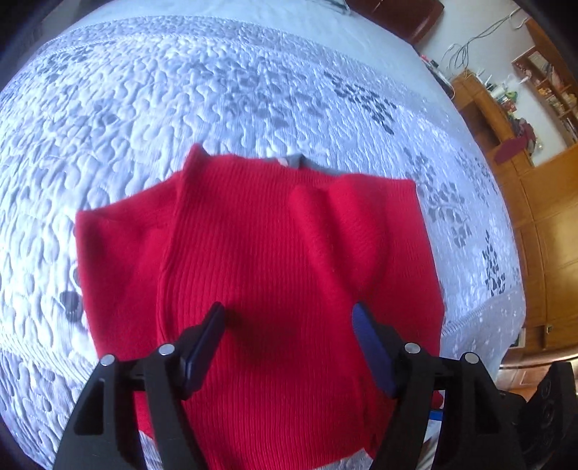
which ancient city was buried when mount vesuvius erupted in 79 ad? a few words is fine pompeii
Based on this photo, what's the distance between the spot at (274, 260) and the white quilted bedspread at (180, 90)? In mm, please. Looks like 234 millimetres.
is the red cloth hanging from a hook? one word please no
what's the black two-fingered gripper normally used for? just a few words grasping and moving objects
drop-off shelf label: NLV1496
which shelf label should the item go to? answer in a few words shelf NLV1496
Which object lies further away from the lens, the point at (372, 355) or the point at (384, 195)? My answer is the point at (384, 195).
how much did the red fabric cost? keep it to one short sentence i can't tell the price from a photo.
